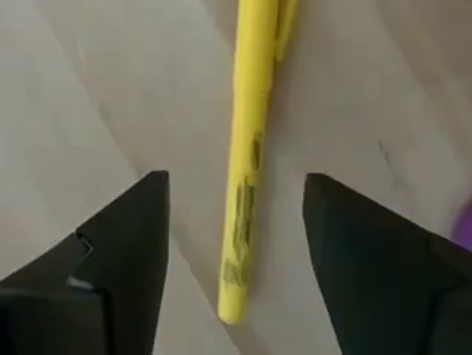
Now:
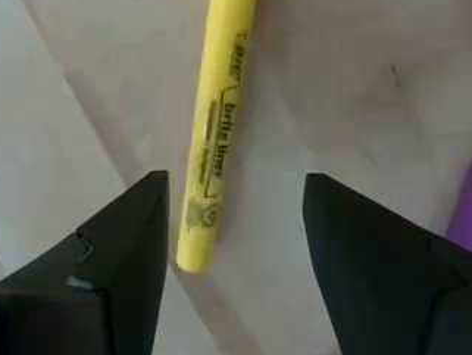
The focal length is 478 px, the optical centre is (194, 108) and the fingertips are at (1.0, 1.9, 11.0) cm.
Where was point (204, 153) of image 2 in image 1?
[235, 225]
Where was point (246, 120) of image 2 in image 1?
[267, 200]
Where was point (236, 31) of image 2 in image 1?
[253, 131]
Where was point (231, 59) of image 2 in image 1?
[251, 152]
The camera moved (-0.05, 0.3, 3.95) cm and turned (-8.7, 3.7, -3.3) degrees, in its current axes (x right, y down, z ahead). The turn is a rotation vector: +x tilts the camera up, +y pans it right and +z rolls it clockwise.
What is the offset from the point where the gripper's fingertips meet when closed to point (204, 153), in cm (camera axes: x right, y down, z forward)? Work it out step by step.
Match in image 1: (235, 225)
Lens distortion: small
Corrected for the turn = (235, 225) rotated by (8.7, -3.7, 3.3) degrees = (199, 151)
Disparity in x = 199 - 204 = -5 px, too small to triangulate
Depth by eye ≈ 11.7 cm
Right of the camera = (x - centre x) * depth / focal length = (204 - 194) * 11.7 / 478 = 0.2 cm
Down from the camera = (y - centre y) * depth / focal length = (153 - 108) * 11.7 / 478 = 1.1 cm
Offset = (right, down, depth) - fingertips = (0.2, 1.1, 11.7) - (1.0, 1.9, 11.0) = (-0.8, -0.8, 0.7) cm
Is that point where the fingertips would close? maybe
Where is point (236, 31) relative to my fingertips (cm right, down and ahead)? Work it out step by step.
Match in image 1: (253, 131)
Lens distortion: small
Corrected for the turn = (253, 131) rotated by (8.7, -3.7, 3.3) degrees = (223, 61)
Disparity in y = 61 - 31 = 30 px
Pixels from centre = 61 - 108 = -47 px
Depth = (focal length * move down - pixels from centre * move ahead) / disparity = (478 * 0.3 - (-47) * 3.95) / 30 = (143.4 - (-185.65)) / 30 = 329.05 / 30 = 11.0 cm
Right of the camera = (x - centre x) * depth / focal length = (236 - 194) * 11.0 / 478 = 1.0 cm
Down from the camera = (y - centre y) * depth / focal length = (31 - 108) * 11.0 / 478 = -1.8 cm
Offset = (right, down, depth) - fingertips = (1.0, -1.8, 11.0) - (1.0, 1.9, 11.0) = (0.0, -3.7, 0.0) cm
Is that point where the fingertips would close? no
